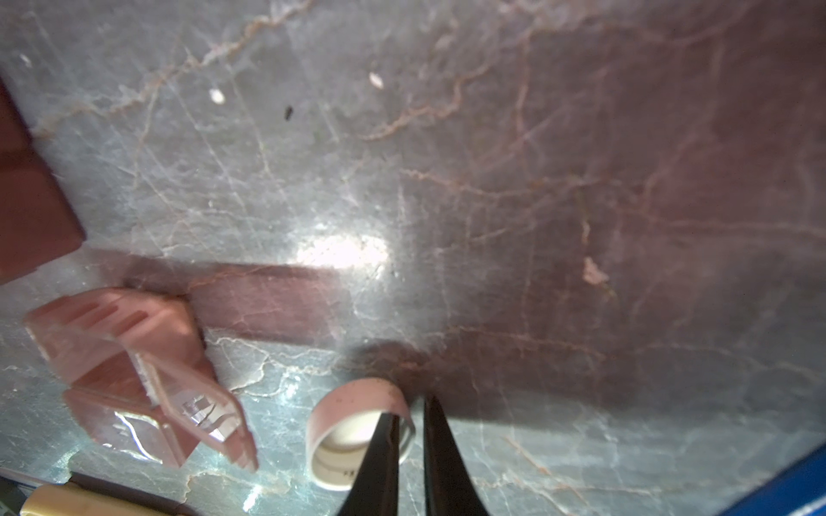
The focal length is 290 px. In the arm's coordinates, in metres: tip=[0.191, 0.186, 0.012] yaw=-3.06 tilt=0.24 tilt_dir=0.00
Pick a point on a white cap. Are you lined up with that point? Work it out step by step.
White cap: pixel (342, 422)
Spot straight below the gripper: (405, 416)
Gap right in the image: about -0.017 m
Gap up in the image: about 0.006 m, after correcting for the viewing angle (in raw pixels, the point is below the landing spot)
Image right, in the arm's axes = (cos(yaw), sin(yaw)) = (cos(-3.06), sin(-3.06)) = (-0.997, -0.082)
Image up, in the arm's axes = (-sin(yaw), cos(yaw)) = (0.082, -0.997)
Move = gap right * image right + gap up * image up = -0.017 * (-0.997, -0.082) + 0.006 * (0.082, -0.997) = (0.017, -0.005) m
Goal = tip + move = (0.191, 0.186) + (0.017, -0.005) = (0.208, 0.181) m
Length of the move = sqrt(0.017^2 + (-0.005)^2) = 0.018 m
Lined up (within 0.02 m)? 0.018 < 0.02, so yes
